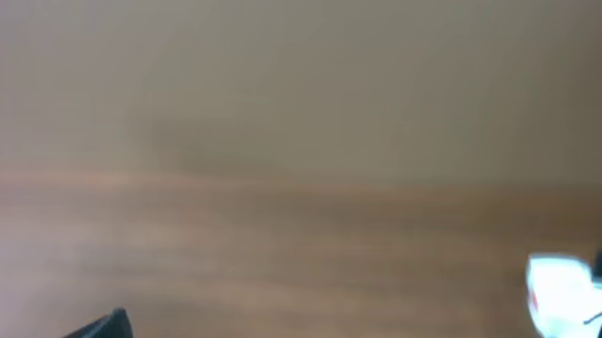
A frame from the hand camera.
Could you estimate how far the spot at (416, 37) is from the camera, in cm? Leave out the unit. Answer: 55.8
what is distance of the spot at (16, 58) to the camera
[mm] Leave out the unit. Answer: 681
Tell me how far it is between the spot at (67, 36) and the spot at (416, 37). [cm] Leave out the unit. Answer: 44.5
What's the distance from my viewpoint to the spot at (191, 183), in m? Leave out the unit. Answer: 0.666
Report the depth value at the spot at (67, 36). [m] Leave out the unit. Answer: 0.653
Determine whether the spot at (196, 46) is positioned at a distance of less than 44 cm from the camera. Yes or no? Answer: no
